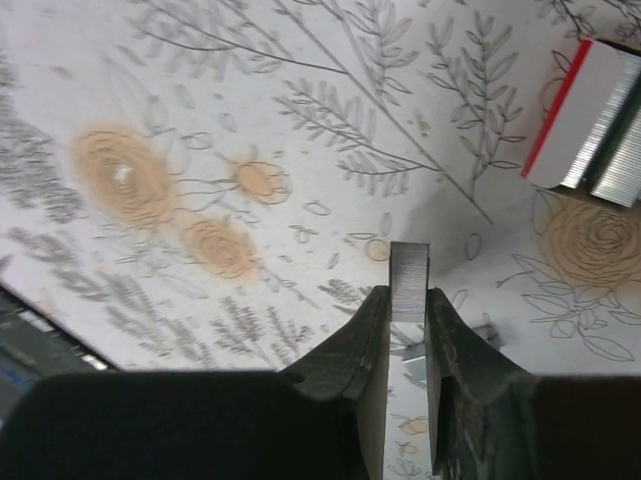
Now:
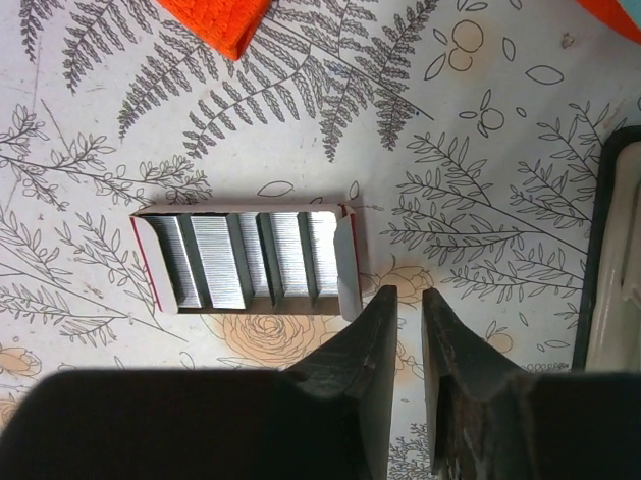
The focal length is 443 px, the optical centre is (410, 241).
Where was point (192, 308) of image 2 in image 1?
[565, 187]
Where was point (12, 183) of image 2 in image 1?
out of view
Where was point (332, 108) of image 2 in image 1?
out of view
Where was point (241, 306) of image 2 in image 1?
[626, 203]
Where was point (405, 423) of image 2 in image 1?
out of view
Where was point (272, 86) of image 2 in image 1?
out of view
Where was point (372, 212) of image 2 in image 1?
out of view
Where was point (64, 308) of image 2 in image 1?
[368, 134]
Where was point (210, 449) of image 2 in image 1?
on the gripper
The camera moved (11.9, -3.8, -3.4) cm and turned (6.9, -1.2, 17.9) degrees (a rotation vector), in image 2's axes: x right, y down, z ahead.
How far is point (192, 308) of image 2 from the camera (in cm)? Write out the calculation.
Same point in image 1: (565, 187)
Lens distortion: small
With the camera's turn undone = (565, 187) rotated by (-6.9, 1.2, -17.9) degrees = (557, 194)
Disparity in x = 557 - 192 = 365 px
Pixels from centre = 557 - 410 = 147 px
Depth = (focal length · move right - pixels from centre · move ahead) / disparity = (443 · 11.9 - 147 · (-3.4)) / 365 = (5271.7 - (-499.8)) / 365 = 5771.5 / 365 = 15.8 cm
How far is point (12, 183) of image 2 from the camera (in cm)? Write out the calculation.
Same point in image 1: out of view, so can't triangulate
Depth ≈ 14.8 cm
